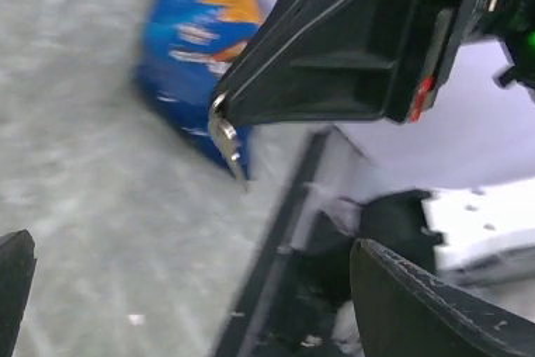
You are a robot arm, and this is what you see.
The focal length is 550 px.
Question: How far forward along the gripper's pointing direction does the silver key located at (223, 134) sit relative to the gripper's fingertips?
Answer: 6.5 centimeters

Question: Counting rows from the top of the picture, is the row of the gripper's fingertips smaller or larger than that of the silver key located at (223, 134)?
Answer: larger

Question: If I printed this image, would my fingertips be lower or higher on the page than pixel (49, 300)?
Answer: higher

